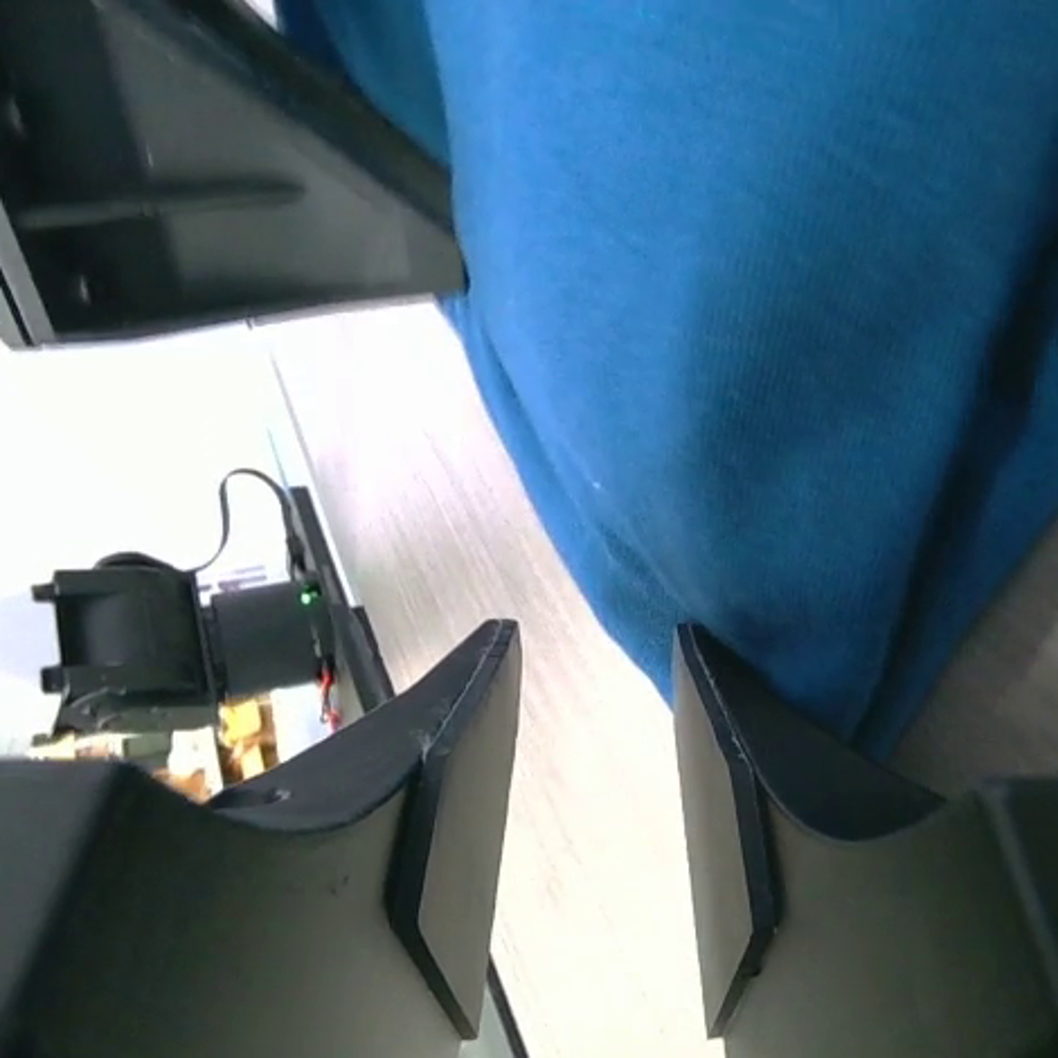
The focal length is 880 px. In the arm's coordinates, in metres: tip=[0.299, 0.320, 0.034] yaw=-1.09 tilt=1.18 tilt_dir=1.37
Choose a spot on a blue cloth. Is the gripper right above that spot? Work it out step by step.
Blue cloth: at (838, 275)
Spot straight below the gripper: (664, 631)
Error right in the picture ~ 0.048 m
Error up in the picture ~ 0.059 m
Picture right, in the arm's axes = (cos(yaw), sin(yaw)) = (cos(-1.09), sin(-1.09)) = (0.462, -0.887)
Picture up, in the arm's axes = (-sin(yaw), cos(yaw)) = (0.887, 0.462)
Move = error right * picture right + error up * picture up = 0.048 * (0.462, -0.887) + 0.059 * (0.887, 0.462) = (0.075, -0.015) m
Goal = tip + move = (0.299, 0.320) + (0.075, -0.015) = (0.374, 0.305) m
Distance to move = sqrt(0.075**2 + (-0.015)**2) = 0.076 m
Lined up (within 0.02 m)? 0.076 >= 0.02, so no
